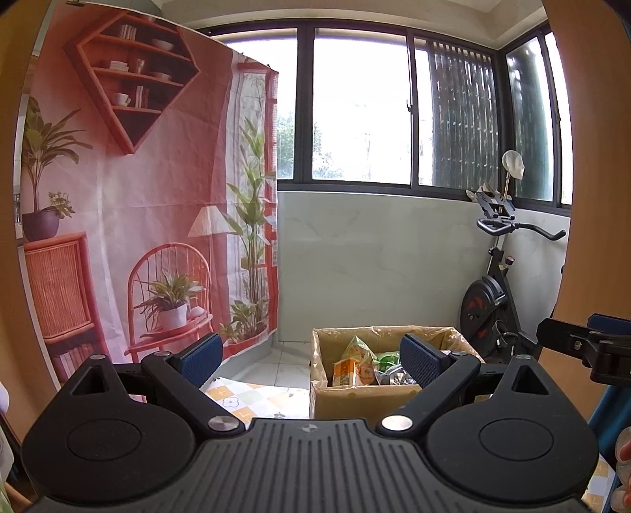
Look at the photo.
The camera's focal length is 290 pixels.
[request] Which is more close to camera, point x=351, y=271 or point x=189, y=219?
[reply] point x=189, y=219
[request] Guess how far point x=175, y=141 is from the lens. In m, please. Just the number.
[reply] 1.04
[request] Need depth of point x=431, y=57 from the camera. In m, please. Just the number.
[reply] 1.65
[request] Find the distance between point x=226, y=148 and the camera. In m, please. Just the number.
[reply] 1.25
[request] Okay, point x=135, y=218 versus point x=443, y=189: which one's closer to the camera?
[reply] point x=135, y=218
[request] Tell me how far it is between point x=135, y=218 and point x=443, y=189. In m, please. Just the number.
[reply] 1.75
